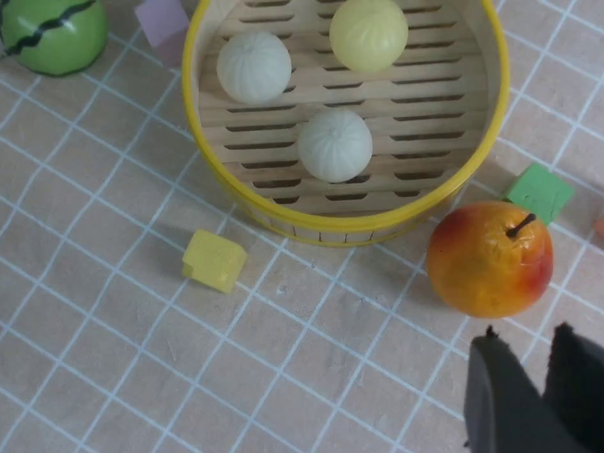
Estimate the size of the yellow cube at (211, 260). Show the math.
Physical span ≈ 4.0 cm
Edges: (186, 249), (239, 272)
Span in pixels = √((239 − 186)² + (272 − 249)²) = 58 px
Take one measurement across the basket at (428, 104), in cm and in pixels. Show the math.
Physical span ≈ 20.7 cm
Edges: (189, 122), (501, 122)
Span in pixels = 501 − 189 = 312 px
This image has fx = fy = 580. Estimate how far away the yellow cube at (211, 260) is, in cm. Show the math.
Distance = focal length × physical span ÷ span in pixels = 580 × 4.0 ÷ 58 = 40.0 cm
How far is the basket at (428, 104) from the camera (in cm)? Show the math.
Distance = focal length × physical span ÷ span in pixels = 580 × 20.7 ÷ 312 = 38.5 cm
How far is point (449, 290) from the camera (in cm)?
38.5
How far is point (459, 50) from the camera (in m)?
0.421
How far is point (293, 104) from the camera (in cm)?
41.8
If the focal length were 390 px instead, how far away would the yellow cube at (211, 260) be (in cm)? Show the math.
Distance = focal length × physical span ÷ span in pixels = 390 × 4.0 ÷ 58 = 26.9 cm
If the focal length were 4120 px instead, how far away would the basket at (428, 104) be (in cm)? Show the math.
Distance = focal length × physical span ÷ span in pixels = 4120 × 20.7 ÷ 312 = 273.3 cm
